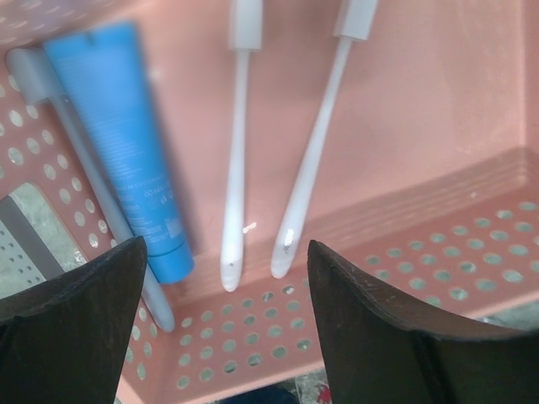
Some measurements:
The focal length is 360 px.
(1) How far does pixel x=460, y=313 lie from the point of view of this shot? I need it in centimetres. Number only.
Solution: 19.8
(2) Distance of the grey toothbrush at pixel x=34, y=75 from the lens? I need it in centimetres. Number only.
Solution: 16.6
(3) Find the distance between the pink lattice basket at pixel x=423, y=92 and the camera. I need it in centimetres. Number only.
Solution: 22.4
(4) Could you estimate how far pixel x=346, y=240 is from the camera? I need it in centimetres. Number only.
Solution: 26.2
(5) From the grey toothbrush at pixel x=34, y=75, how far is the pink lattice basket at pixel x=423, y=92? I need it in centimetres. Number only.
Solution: 21.3
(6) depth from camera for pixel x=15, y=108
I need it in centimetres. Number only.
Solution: 16.2
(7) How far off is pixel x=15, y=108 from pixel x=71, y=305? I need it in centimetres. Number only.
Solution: 13.1
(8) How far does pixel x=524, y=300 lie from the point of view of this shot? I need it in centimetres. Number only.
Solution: 19.6
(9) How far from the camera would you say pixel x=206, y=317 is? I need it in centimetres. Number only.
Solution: 24.7
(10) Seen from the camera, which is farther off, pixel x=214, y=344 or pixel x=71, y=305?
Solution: pixel x=214, y=344
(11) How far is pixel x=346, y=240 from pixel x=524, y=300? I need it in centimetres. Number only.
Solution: 10.4
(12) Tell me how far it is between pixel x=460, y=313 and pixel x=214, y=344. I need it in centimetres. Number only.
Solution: 14.1
